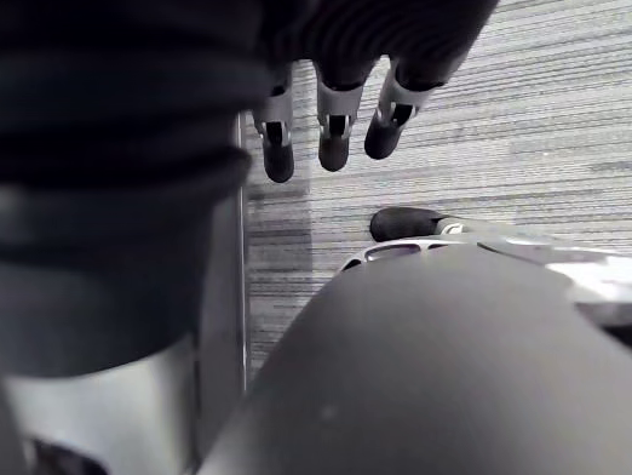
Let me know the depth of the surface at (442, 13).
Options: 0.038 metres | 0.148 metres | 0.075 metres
0.075 metres
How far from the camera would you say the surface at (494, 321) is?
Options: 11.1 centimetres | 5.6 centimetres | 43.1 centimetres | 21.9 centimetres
11.1 centimetres
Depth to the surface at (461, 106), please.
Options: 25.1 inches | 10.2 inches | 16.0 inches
25.1 inches
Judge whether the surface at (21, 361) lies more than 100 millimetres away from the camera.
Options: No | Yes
No
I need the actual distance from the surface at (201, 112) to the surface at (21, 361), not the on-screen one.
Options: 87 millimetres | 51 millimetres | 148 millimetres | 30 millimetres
51 millimetres
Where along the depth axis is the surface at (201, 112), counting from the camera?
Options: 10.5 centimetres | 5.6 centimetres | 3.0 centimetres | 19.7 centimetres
5.6 centimetres
